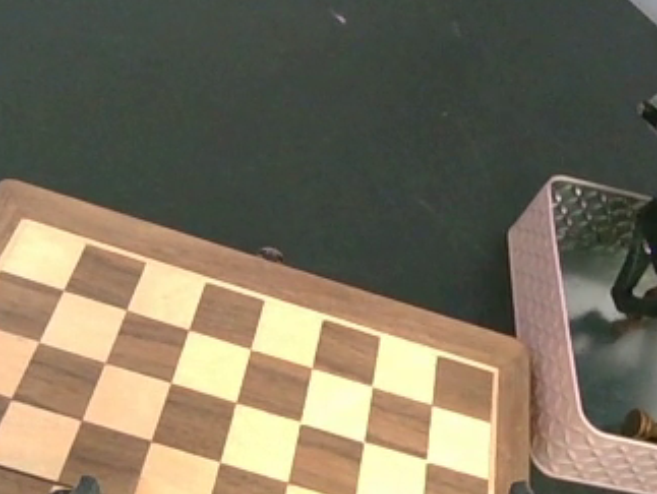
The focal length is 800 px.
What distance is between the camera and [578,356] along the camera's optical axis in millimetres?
461

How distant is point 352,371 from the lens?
0.39 m

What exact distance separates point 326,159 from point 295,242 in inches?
2.89

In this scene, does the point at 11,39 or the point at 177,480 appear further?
the point at 11,39

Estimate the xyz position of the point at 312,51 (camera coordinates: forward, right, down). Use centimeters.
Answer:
(56.8, -1.2, -13.8)

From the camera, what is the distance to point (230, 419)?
351 millimetres

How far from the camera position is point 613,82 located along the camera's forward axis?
65.4 cm

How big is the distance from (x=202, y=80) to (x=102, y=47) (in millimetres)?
67

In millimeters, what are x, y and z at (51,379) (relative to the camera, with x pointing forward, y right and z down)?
(339, -119, 57)

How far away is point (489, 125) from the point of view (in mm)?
573

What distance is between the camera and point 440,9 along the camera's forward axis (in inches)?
25.54

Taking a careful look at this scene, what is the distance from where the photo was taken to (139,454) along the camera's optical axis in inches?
12.99

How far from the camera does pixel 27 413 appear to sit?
32.7cm

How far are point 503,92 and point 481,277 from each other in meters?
0.19

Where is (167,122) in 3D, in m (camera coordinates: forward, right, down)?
(0.483, -0.098, -0.075)

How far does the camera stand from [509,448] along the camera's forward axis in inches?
15.11

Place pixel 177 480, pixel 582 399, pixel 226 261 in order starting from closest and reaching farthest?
1. pixel 177 480
2. pixel 226 261
3. pixel 582 399

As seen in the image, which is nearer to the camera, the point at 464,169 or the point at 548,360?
the point at 548,360

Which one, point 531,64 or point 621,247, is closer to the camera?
point 621,247

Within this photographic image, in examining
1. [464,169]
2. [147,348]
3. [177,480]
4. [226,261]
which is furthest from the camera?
[464,169]

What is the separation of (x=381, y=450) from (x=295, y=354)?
6.0 cm

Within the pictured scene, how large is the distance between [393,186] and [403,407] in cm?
17.0

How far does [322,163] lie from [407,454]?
0.20 m
